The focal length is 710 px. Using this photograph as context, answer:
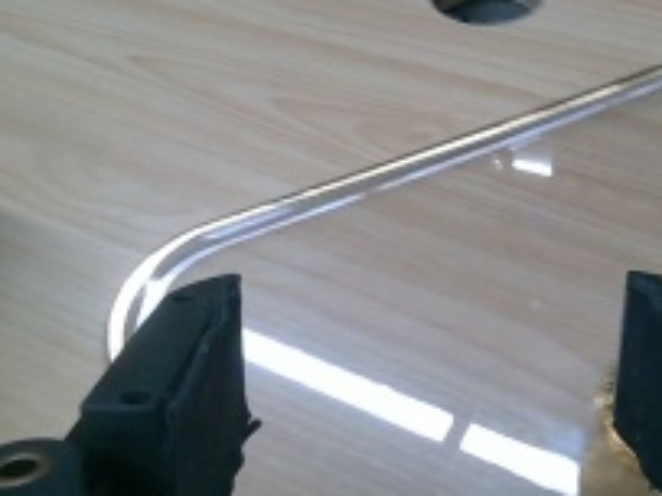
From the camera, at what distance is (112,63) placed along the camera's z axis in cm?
31.3

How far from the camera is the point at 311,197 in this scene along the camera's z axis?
0.807 feet

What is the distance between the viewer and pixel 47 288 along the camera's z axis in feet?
0.771

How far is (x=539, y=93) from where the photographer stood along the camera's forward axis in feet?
0.875

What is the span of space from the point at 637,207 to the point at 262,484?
14.5cm

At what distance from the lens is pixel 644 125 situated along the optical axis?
0.815 feet

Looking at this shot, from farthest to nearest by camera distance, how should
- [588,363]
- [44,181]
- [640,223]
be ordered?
1. [44,181]
2. [640,223]
3. [588,363]

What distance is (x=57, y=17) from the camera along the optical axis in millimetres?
343

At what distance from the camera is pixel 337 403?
0.194 m

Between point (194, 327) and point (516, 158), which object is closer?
point (194, 327)

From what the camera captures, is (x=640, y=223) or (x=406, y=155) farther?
(x=406, y=155)

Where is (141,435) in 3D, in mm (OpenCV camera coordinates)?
(-18, 18, 70)

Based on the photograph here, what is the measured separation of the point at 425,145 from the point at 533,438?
117 millimetres

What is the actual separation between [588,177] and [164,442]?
0.658 ft

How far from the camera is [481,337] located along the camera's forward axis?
7.96 inches

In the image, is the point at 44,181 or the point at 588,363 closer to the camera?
the point at 588,363

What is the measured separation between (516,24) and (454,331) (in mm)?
156

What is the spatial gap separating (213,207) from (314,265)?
0.152ft

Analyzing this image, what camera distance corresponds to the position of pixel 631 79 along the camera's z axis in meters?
0.265

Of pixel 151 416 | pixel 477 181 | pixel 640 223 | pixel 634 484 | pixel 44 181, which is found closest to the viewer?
pixel 151 416

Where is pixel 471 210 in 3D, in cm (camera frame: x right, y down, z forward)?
(4.7, -1.2, 23.4)

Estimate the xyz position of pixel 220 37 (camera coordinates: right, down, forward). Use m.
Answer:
(-0.048, -0.092, 0.316)

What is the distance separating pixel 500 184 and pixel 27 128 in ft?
0.615
